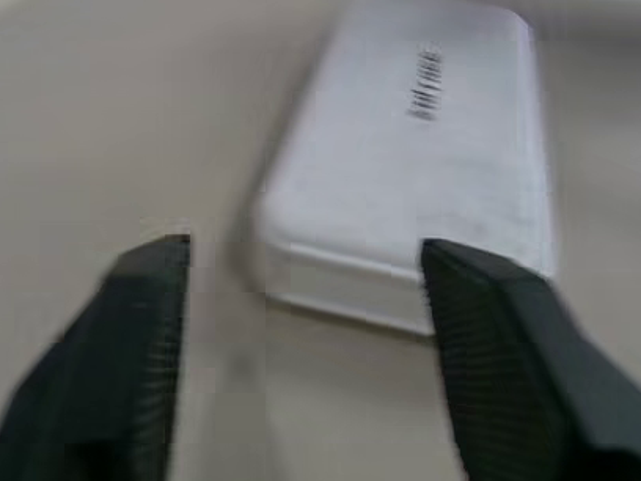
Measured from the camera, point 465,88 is 23 cm away.
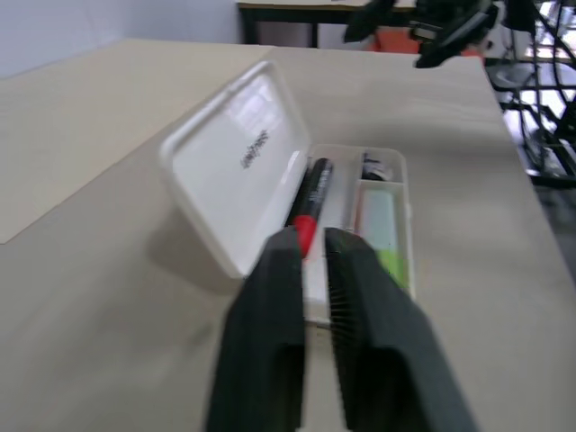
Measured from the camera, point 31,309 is 21 cm away.
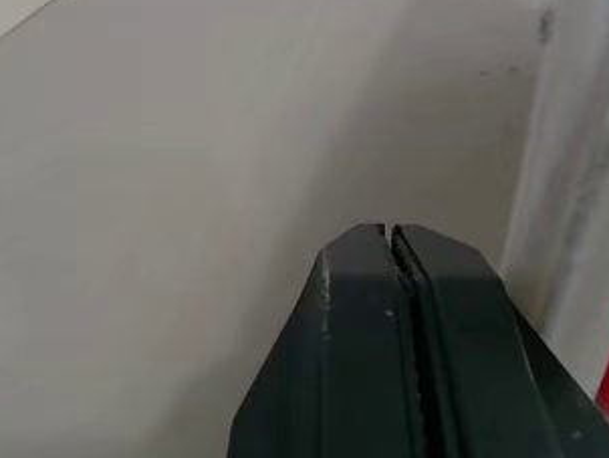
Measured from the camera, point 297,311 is 7 cm away.
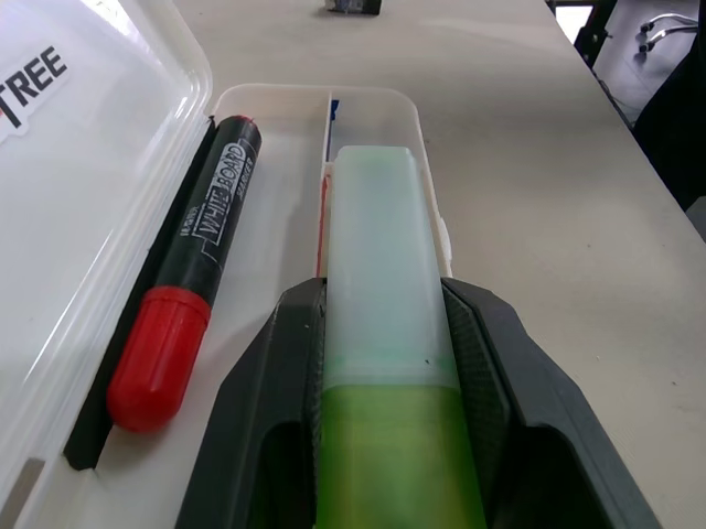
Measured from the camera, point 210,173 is 14 cm away.
